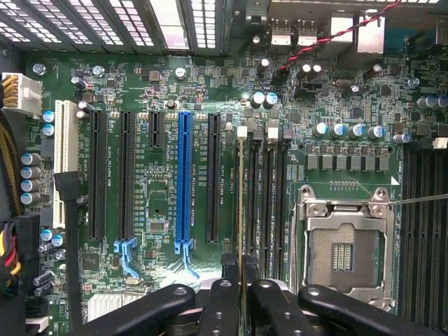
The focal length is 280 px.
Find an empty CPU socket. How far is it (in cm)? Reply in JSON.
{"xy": [344, 246], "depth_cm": 20.0}
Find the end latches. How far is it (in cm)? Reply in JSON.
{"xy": [243, 131], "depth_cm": 18.0}
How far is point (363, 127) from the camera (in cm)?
20.0
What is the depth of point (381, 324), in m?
0.084
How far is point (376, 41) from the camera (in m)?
0.171
